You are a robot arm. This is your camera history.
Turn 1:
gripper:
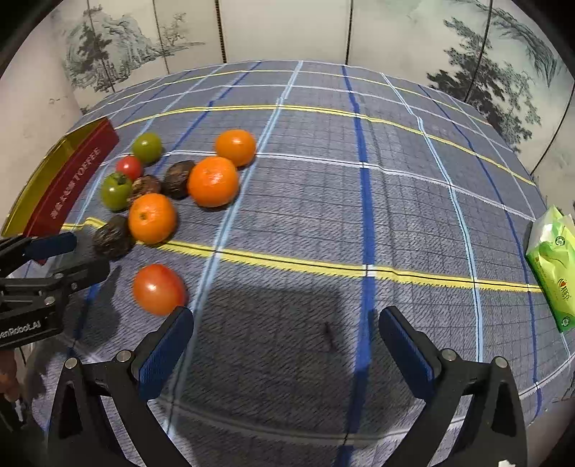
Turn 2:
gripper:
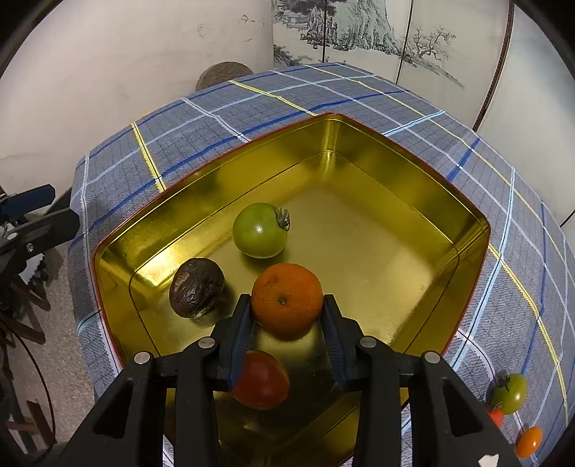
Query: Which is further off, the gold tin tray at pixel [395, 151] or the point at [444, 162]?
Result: point at [444, 162]
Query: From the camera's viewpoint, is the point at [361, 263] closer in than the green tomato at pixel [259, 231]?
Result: no
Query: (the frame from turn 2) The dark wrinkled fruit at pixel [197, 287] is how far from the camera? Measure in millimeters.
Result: 113
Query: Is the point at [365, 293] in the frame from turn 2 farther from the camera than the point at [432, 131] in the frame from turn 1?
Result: no
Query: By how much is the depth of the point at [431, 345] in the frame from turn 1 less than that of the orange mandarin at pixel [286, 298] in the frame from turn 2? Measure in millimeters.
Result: 35
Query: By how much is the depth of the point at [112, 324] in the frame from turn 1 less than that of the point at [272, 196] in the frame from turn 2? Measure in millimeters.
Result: 66
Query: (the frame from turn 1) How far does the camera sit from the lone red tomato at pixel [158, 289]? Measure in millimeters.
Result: 108
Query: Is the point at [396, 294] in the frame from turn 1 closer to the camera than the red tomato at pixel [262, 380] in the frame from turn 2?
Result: no
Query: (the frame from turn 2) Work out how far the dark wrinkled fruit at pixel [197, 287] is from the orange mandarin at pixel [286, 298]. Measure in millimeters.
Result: 51
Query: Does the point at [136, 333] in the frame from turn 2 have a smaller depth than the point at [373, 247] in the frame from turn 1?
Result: yes
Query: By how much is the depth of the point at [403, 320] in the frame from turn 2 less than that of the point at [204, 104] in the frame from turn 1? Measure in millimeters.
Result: 149
